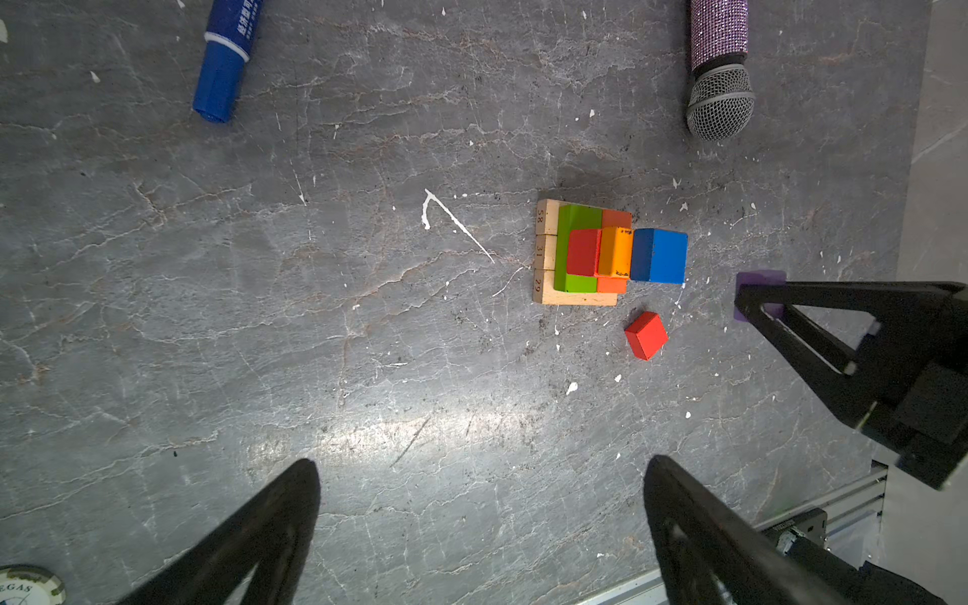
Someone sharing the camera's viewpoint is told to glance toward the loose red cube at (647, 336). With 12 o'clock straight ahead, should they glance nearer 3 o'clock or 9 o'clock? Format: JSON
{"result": "3 o'clock"}
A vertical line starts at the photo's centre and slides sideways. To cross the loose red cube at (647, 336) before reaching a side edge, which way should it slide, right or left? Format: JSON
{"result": "right"}
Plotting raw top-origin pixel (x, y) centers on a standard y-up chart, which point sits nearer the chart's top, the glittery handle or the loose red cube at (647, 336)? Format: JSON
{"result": "the loose red cube"}
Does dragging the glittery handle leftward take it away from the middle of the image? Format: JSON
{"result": "no"}
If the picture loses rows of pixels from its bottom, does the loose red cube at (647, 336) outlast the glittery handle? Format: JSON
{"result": "no"}
